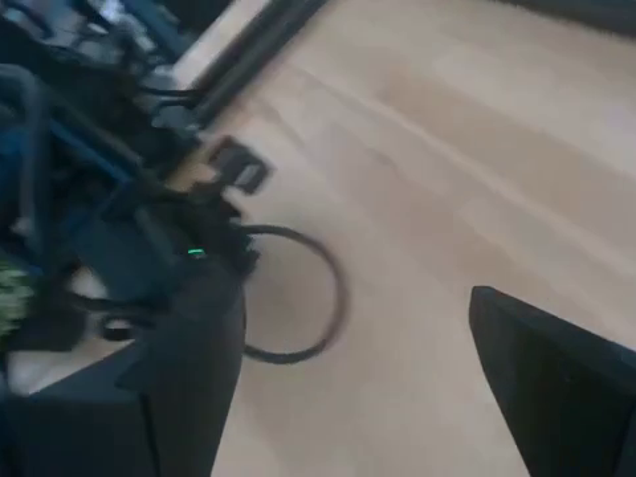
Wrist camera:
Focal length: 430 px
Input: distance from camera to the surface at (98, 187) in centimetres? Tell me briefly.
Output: I'd estimate 23.4cm.
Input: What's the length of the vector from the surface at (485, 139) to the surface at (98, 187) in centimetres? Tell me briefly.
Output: Roughly 29.4cm.
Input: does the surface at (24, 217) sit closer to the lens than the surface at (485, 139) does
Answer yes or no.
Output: Yes
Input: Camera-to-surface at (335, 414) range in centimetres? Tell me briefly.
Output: Estimated at 32.7cm.
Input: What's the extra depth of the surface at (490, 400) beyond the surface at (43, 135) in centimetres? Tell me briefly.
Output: by 6.6cm
